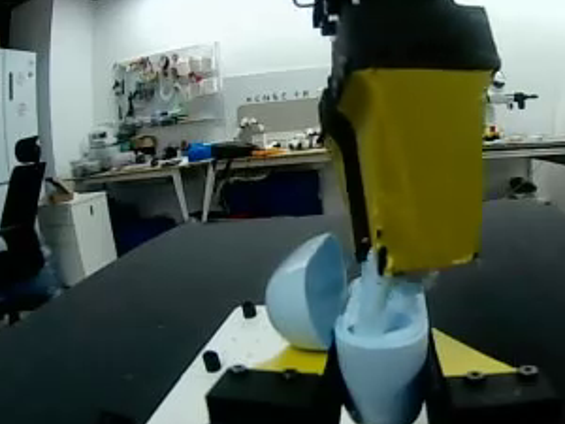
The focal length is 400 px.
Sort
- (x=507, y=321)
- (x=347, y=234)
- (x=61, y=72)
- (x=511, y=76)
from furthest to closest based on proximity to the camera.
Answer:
(x=61, y=72)
(x=511, y=76)
(x=347, y=234)
(x=507, y=321)

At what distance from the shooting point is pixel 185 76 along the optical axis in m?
3.271

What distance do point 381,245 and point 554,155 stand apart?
2.535 metres

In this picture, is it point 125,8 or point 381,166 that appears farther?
point 125,8

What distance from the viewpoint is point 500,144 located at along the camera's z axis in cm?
195.9

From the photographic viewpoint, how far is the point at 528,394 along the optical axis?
6.4cm

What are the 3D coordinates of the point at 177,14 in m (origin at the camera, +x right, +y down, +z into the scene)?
(-1.049, -1.734, 3.234)

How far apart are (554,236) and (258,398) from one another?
48.9cm

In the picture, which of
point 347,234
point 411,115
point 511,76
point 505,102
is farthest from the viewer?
point 511,76

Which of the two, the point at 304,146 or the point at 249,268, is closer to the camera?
the point at 249,268

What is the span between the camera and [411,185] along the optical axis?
2.67 inches

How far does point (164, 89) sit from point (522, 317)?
138.94 inches

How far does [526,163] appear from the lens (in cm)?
267.4

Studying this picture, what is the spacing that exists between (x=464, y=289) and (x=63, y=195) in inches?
110.65

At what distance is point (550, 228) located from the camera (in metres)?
0.445

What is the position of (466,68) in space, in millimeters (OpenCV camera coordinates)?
(31, -25, 61)

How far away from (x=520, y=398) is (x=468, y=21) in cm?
7.6

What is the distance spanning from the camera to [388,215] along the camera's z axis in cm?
7.0

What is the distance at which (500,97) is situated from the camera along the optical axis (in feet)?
7.156

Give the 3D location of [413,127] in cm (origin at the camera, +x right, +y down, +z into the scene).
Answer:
(2.2, -1.5, 6.4)

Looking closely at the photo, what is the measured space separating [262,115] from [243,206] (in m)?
0.752

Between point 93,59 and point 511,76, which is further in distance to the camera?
point 93,59

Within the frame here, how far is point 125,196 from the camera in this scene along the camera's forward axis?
3.479 m
